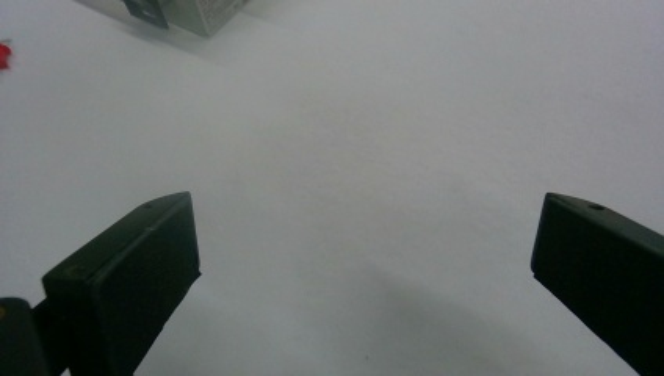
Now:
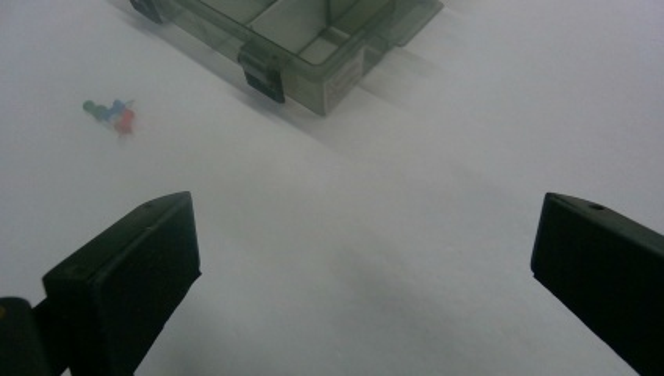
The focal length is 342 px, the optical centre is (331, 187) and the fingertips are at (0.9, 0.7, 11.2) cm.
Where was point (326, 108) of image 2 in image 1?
[207, 29]
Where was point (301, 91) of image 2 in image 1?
[182, 15]
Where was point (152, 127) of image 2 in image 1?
[32, 61]
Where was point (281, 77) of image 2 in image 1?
[158, 1]
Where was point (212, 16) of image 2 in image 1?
out of view
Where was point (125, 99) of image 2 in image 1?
[2, 38]
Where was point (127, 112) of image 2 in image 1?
[3, 48]
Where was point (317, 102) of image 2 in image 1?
[196, 23]
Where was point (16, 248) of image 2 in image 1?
out of view
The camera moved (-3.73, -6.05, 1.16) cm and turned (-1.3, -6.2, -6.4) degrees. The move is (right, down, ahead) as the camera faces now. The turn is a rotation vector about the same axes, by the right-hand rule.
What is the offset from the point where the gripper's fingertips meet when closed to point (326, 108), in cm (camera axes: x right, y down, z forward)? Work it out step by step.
Same point in image 1: (207, 29)
Lens distortion: small
With the camera's turn undone = (207, 29) rotated by (1.3, 6.2, 6.4) degrees = (264, 14)
Shift in y = 14 - 108 = -94 px
Pixels from centre = 14 - 187 = -173 px
Depth = (focal length * move down - pixels from centre * move ahead) / shift = (342 * (-6.05) - (-173) * 1.16) / (-94) = (-2069.1 - (-200.68)) / (-94) = -1868.42 / (-94) = 19.9 cm
Right of the camera = (x - centre x) * depth / focal length = (326 - 331) * 19.9 / 342 = -0.3 cm
Down from the camera = (y - centre y) * depth / focal length = (108 - 187) * 19.9 / 342 = -4.6 cm
Offset = (right, down, depth) - fingertips = (-0.3, -4.6, 19.9) - (0.9, 0.7, 11.2) = (-1.2, -5.3, 8.7) cm
Between the fingers? no
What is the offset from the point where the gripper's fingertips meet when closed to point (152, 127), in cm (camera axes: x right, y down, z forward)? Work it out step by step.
Same point in image 1: (32, 61)
Lens distortion: small
With the camera's turn undone = (32, 61) rotated by (1.3, 6.2, 6.4) degrees = (104, 34)
Shift in y = 34 - 127 = -93 px
Pixels from centre = 34 - 187 = -153 px
Depth = (focal length * move down - pixels from centre * move ahead) / shift = (342 * (-6.05) - (-153) * 1.16) / (-93) = (-2069.1 - (-177.48)) / (-93) = -1891.62 / (-93) = 20.3 cm
Right of the camera = (x - centre x) * depth / focal length = (152 - 331) * 20.3 / 342 = -10.6 cm
Down from the camera = (y - centre y) * depth / focal length = (127 - 187) * 20.3 / 342 = -3.6 cm
Offset = (right, down, depth) - fingertips = (-10.6, -3.6, 20.3) - (0.9, 0.7, 11.2) = (-11.5, -4.3, 9.1) cm
Between the fingers? no
